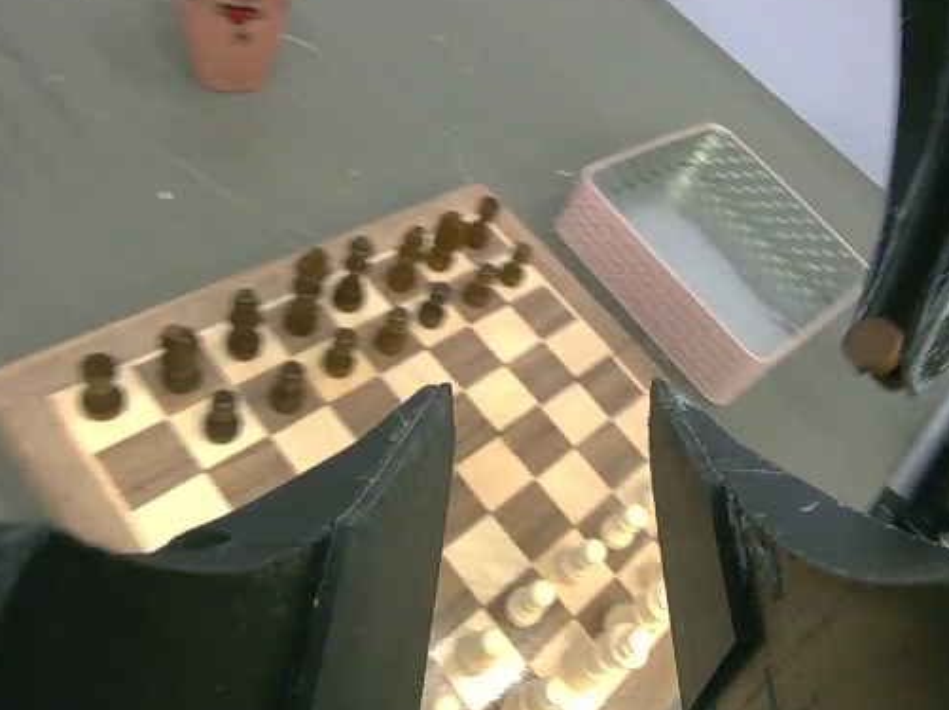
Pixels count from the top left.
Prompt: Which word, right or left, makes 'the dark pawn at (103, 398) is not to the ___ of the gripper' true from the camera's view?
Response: right

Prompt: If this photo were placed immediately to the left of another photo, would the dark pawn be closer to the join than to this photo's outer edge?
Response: no

